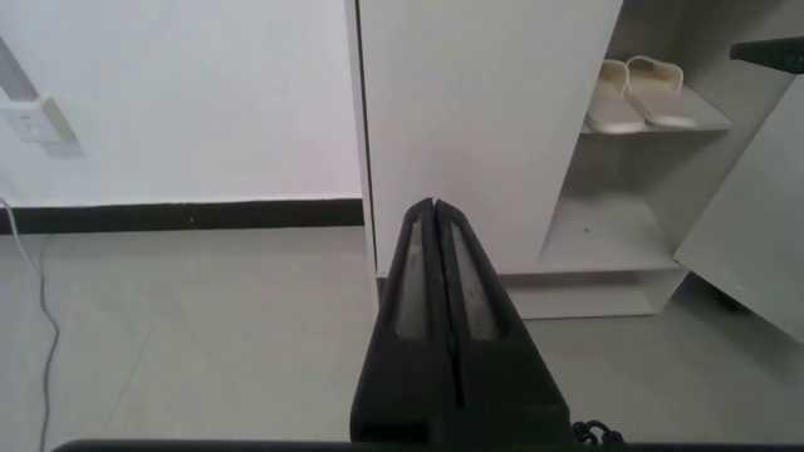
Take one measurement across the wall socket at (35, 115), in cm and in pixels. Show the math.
Actual span ≈ 8.0 cm
Opposite edges: (34, 100), (39, 141)
Apparent span = √((39 − 34)² + (141 − 100)²) = 41 px
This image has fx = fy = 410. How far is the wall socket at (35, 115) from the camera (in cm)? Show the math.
Distance = focal length × actual span / apparent span = 410 × 8.0 / 41 = 80.0 cm
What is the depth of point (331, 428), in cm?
66.5
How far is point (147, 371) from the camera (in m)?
0.728
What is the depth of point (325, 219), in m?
0.953
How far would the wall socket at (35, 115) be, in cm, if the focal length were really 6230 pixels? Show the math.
Distance = focal length × actual span / apparent span = 6230 × 8.0 / 41 = 1215.6 cm
